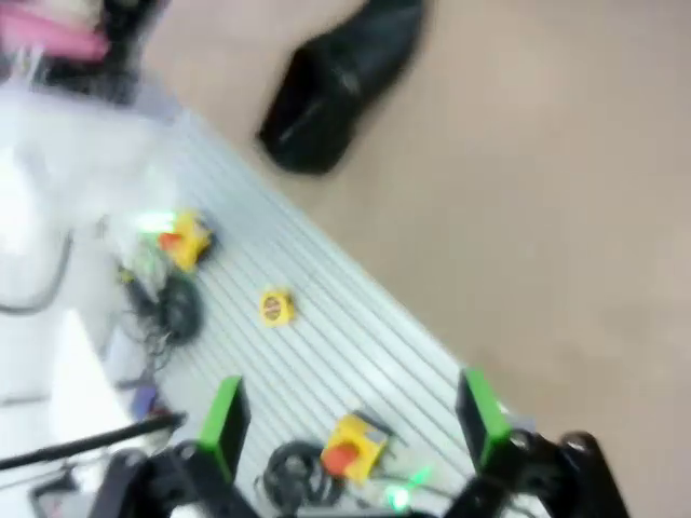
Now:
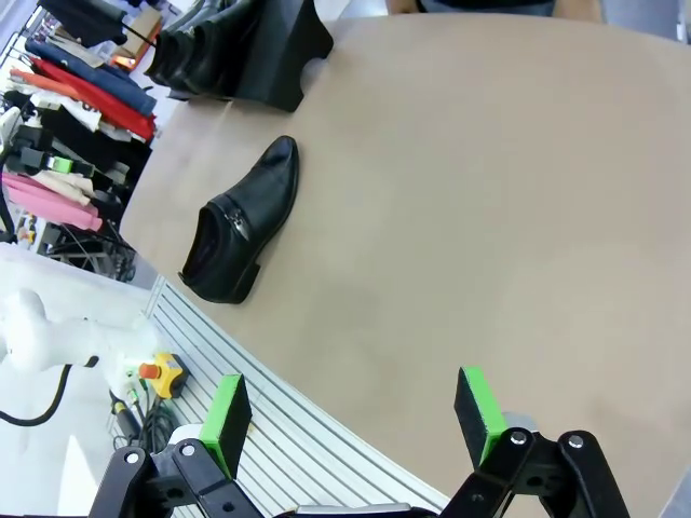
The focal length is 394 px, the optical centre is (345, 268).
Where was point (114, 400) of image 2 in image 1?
[123, 269]
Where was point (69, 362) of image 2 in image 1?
[74, 232]
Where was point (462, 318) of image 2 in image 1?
[611, 262]
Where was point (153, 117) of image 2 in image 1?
out of view
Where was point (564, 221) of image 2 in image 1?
out of view
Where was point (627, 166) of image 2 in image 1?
out of view
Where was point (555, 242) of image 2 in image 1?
out of view
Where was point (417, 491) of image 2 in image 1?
hidden
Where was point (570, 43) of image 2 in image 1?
out of view
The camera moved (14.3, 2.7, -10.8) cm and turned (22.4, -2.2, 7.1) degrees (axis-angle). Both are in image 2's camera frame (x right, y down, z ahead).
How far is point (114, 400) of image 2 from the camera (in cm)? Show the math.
Match in image 1: (123, 269)
Lens distortion: too large to triangulate
Depth by eye: about 94.8 cm
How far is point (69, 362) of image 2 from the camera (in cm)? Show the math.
Match in image 1: (74, 232)
Lens distortion: too large to triangulate
Depth by eye: about 72.0 cm
